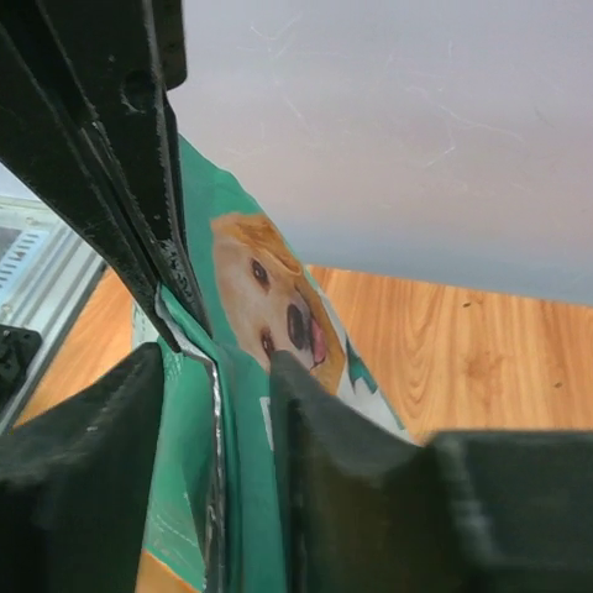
distance, fingertips to the bag at column 213, row 488 (meters): 0.03
